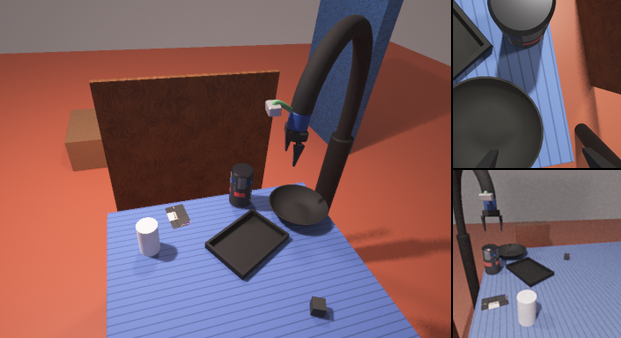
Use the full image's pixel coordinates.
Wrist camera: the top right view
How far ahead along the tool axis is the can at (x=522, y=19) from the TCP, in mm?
Around 28 millimetres
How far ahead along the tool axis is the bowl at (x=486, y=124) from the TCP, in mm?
Around 142 millimetres
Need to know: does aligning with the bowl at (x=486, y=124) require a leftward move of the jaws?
Yes
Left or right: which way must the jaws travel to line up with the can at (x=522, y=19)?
Left
